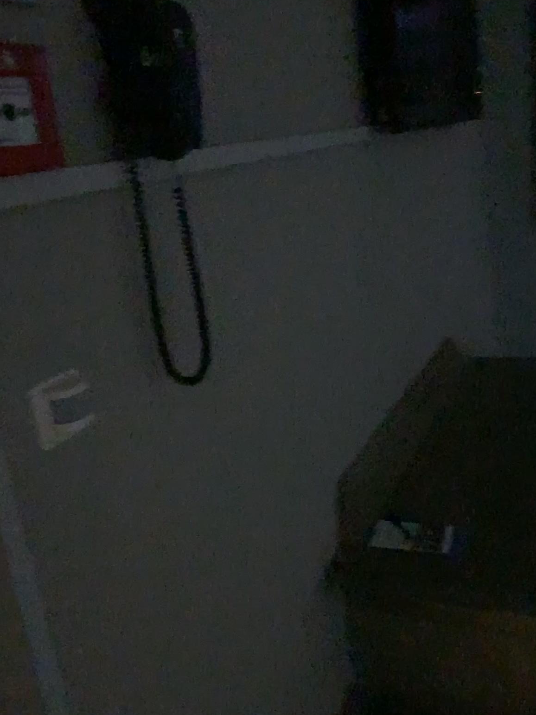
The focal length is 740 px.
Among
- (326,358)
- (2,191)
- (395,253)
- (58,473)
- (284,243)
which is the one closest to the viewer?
(2,191)

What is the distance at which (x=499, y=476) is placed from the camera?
2.03 meters

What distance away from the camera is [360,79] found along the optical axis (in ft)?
6.75

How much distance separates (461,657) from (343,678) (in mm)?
311

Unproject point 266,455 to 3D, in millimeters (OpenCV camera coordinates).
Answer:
(-2, 204, 1535)

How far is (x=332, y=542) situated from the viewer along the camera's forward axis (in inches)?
72.7

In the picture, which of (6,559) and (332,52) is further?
(332,52)

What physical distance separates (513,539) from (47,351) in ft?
4.08

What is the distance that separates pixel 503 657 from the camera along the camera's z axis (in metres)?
1.74

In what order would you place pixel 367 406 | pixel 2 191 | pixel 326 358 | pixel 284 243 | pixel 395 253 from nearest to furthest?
pixel 2 191, pixel 284 243, pixel 326 358, pixel 367 406, pixel 395 253

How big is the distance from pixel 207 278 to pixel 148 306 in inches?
8.1

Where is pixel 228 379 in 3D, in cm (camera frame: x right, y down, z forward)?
(-7, 4, 135)

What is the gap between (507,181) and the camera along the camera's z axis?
3563 millimetres

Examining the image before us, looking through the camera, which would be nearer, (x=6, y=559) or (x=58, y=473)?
(x=6, y=559)

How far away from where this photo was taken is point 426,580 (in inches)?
63.5

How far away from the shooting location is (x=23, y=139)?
823 millimetres

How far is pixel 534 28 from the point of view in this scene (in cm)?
330

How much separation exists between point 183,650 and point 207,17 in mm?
1081

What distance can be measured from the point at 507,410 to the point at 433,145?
1.19 meters

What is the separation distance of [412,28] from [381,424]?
126 cm

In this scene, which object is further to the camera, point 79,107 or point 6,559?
point 79,107

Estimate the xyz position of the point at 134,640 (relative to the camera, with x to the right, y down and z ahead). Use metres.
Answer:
(-0.20, 0.42, 1.09)

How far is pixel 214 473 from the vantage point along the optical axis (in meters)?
1.33
